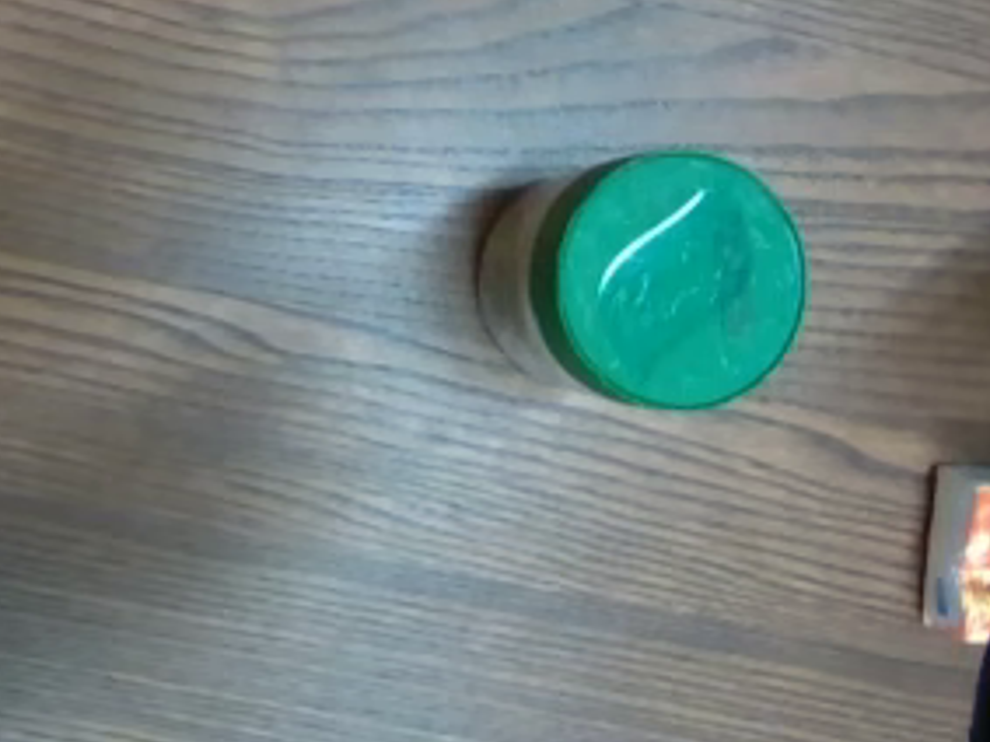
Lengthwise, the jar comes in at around nine centimetres.
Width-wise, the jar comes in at six centimetres.
